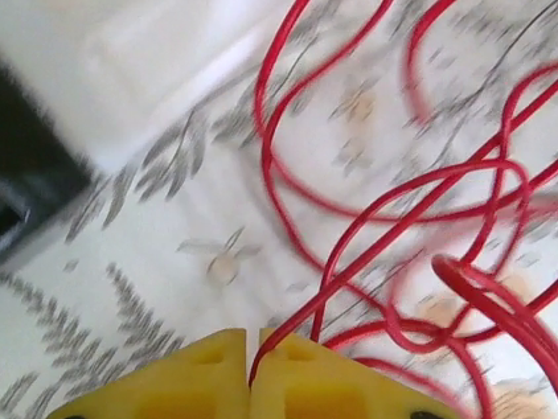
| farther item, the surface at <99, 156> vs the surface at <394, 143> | the surface at <394, 143> |
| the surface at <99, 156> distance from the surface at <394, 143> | 3.6 inches |
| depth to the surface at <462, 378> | 6.2 inches |
